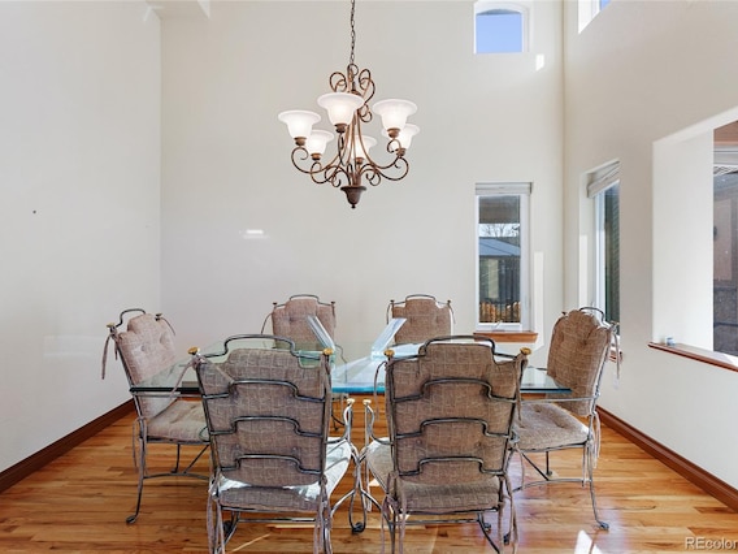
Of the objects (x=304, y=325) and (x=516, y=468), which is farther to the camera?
(x=304, y=325)

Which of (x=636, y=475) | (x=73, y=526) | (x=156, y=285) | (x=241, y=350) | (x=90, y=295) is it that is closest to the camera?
(x=241, y=350)

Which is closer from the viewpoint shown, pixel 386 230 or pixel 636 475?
pixel 636 475

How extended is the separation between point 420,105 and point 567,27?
1448mm

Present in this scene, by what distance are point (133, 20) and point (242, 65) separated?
3.00ft

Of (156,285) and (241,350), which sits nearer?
(241,350)

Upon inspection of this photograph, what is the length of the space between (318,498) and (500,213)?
3269 mm

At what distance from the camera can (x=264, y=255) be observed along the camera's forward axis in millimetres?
3974

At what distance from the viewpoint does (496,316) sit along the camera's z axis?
4118 mm

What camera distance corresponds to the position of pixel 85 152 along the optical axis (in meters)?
2.96

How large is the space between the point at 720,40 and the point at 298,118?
217cm

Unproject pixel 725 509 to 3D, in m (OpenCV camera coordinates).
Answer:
(1.77, 1.15, 2.20)

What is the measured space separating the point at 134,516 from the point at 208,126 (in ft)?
10.5

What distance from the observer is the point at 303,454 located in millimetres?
1455

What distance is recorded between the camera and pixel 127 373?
1.97 metres

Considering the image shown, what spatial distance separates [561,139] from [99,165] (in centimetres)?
386

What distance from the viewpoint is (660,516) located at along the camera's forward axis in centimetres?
214

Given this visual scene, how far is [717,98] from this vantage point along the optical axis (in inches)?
88.9

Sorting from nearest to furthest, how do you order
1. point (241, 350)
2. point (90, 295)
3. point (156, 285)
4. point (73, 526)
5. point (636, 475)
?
point (241, 350), point (73, 526), point (636, 475), point (90, 295), point (156, 285)

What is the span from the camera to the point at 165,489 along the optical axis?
2359mm

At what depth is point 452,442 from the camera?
4.79 ft

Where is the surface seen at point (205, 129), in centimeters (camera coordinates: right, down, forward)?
(-152, -137, 395)

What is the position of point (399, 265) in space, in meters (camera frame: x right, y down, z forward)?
(0.28, -0.10, 3.98)
